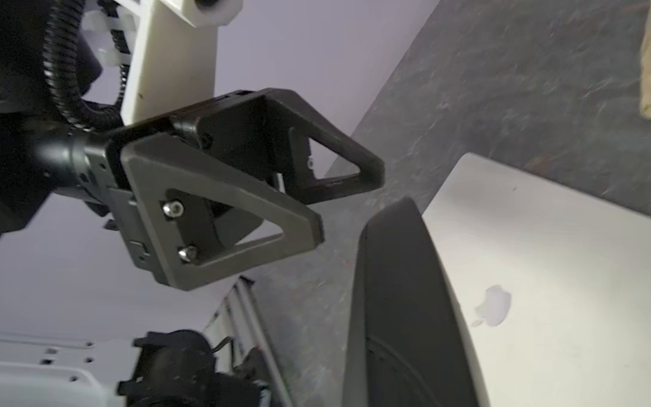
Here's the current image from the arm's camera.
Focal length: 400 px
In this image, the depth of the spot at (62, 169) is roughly 23 centimeters.
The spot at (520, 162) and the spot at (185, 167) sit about 30 centimeters from each other.
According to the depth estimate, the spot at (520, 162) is 36 centimeters from the camera.
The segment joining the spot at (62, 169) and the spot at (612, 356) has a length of 31 centimeters.
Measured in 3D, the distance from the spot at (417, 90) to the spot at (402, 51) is 16 centimeters.
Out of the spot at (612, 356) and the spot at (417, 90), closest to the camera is the spot at (612, 356).
